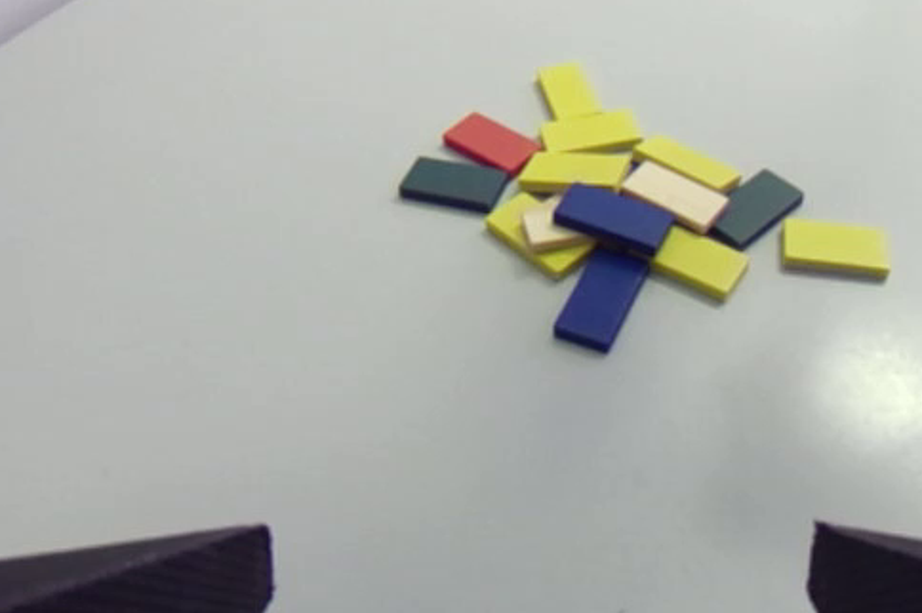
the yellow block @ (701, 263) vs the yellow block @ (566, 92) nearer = the yellow block @ (701, 263)
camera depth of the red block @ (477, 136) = 37 centimetres
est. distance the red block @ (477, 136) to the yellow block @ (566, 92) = 5 centimetres
